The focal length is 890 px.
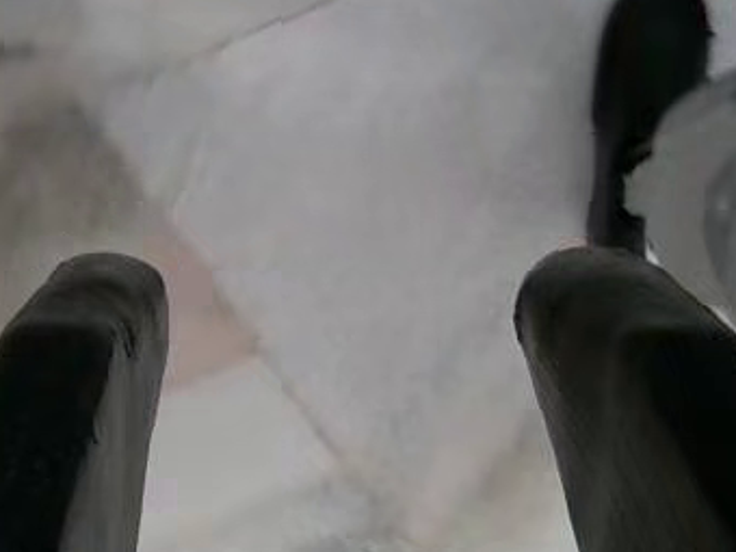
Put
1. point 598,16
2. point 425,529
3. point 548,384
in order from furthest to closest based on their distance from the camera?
point 425,529 > point 598,16 > point 548,384

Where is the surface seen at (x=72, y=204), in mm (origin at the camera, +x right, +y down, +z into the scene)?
(-224, -54, 653)

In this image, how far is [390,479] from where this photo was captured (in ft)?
2.217

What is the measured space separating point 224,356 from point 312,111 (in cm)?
19.5

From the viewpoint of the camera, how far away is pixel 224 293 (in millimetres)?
656

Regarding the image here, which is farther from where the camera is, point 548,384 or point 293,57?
point 293,57

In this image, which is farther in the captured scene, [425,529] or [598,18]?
[425,529]

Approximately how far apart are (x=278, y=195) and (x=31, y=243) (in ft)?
0.653

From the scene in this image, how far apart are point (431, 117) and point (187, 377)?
0.876 ft

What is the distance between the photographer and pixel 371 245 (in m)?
0.641

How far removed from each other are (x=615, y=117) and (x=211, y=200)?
0.938 ft

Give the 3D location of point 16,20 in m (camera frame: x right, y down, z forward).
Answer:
(-0.262, -0.191, 0.631)

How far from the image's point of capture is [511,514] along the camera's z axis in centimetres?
67.4

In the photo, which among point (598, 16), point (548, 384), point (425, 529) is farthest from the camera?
point (425, 529)

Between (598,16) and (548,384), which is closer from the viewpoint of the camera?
(548,384)

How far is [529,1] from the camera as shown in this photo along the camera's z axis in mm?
600

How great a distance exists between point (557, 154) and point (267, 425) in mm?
291

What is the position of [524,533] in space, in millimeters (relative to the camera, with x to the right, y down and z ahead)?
(115, 190, 676)

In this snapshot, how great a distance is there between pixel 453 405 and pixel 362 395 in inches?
2.63

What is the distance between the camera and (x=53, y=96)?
2.095 ft

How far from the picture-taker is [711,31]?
0.596 m

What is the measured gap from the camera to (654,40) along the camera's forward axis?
57.7 centimetres

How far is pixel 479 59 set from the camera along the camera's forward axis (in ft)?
2.003
